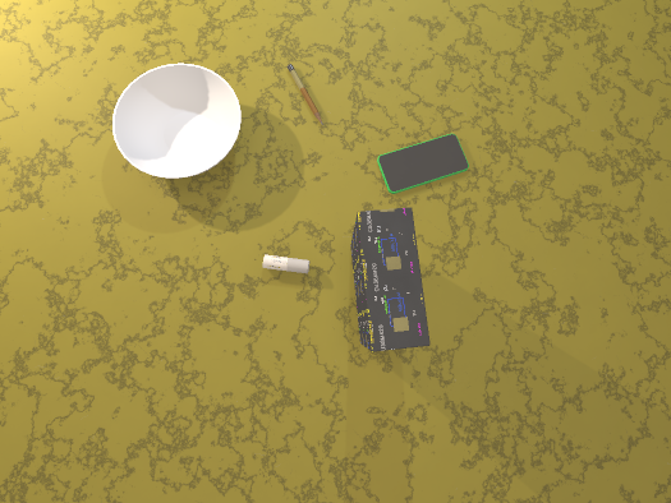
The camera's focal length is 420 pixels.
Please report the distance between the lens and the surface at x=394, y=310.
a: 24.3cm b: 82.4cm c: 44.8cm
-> c
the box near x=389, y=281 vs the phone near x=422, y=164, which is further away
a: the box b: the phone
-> b
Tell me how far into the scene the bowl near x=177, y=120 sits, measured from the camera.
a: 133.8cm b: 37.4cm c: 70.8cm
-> c
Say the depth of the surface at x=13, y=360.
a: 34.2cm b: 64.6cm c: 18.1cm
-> b
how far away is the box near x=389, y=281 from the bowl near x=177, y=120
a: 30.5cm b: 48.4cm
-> b
